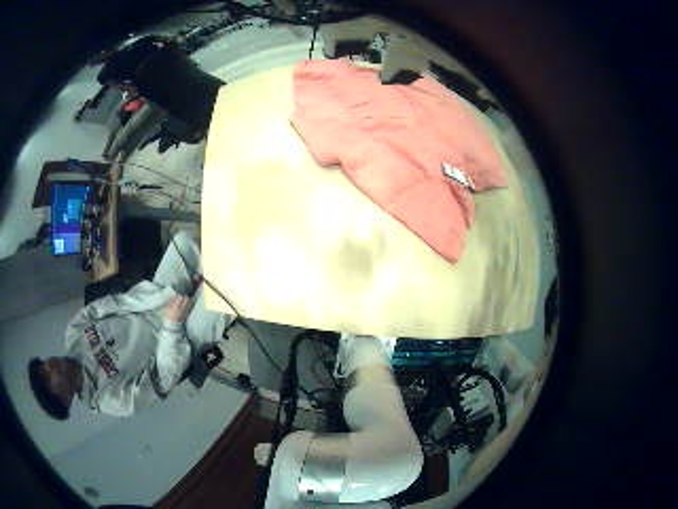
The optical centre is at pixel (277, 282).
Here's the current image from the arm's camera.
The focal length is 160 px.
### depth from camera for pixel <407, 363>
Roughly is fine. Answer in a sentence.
The camera is 31 centimeters from pixel <407, 363>.

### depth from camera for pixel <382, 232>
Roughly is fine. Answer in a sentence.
The camera is 25 centimeters from pixel <382, 232>.

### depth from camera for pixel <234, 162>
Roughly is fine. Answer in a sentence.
The camera is 32 centimeters from pixel <234, 162>.

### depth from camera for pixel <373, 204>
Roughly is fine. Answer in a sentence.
The camera is 25 centimeters from pixel <373, 204>.

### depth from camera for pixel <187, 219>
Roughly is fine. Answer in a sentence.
The camera is 116 centimeters from pixel <187, 219>.

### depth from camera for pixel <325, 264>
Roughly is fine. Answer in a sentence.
The camera is 30 centimeters from pixel <325, 264>.

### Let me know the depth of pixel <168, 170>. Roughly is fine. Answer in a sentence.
Pixel <168, 170> sits about 141 centimeters away.

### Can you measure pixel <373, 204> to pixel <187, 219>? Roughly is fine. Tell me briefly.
Just about 135 centimeters.

